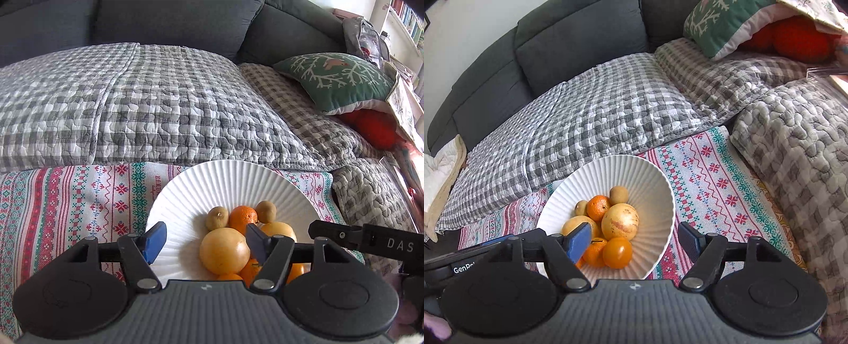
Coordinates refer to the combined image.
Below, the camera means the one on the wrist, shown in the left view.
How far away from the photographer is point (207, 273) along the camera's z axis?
18.1cm

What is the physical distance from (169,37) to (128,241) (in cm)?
67.2

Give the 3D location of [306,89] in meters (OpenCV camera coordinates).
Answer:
(0.261, -0.241, 0.428)

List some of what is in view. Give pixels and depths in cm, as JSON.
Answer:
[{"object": "white ribbed plate", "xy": [185, 185], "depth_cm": 22.1}, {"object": "orange", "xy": [242, 217], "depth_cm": 20.7}, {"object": "cross-stitch pattern cloth", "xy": [79, 200], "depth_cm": 20.4}, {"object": "green cushion", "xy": [333, 79], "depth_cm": 35.3}, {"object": "dark sofa", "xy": [172, 23], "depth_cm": 49.2}, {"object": "gray checked quilt", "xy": [158, 105], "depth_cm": 27.4}]

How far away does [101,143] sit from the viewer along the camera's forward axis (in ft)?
0.785

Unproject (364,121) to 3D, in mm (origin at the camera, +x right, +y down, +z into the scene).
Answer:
(433, -165, 394)

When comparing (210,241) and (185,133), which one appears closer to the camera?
(210,241)

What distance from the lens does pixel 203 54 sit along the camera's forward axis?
53.5 cm

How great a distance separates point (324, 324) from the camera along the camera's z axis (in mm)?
37

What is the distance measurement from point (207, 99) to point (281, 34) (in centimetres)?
57.6

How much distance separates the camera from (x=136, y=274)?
6.5 cm

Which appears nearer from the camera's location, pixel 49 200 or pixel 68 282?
pixel 68 282

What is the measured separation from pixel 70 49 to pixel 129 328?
75.6 centimetres

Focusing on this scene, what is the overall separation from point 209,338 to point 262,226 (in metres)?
0.185

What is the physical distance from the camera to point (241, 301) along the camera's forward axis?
5.3cm

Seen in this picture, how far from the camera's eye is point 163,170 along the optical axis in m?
0.251

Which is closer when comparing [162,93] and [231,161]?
[231,161]

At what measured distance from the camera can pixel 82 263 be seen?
0.063 meters
